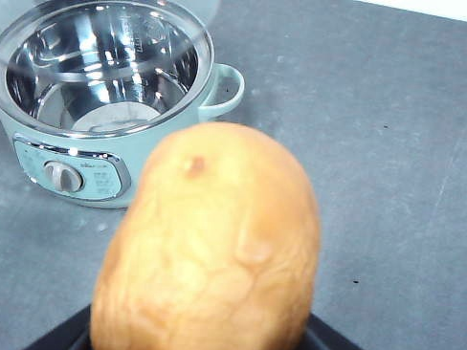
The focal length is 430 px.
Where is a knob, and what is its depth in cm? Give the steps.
Location: (65, 179)
Edges: (46, 174), (82, 179)
Size in the image = √((82 - 46)² + (179 - 174)²) = 36 px
Real size ≈ 3.8 cm
Distance from the camera = focal length × real size / size in the image = 430 × 3.8 / 36 = 45.4 cm
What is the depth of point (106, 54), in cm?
54.1
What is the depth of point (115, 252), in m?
0.093
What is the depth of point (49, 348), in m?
0.096
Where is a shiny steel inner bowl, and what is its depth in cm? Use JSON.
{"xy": [95, 67], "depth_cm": 55.1}
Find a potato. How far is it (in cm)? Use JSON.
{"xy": [204, 292], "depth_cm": 8.3}
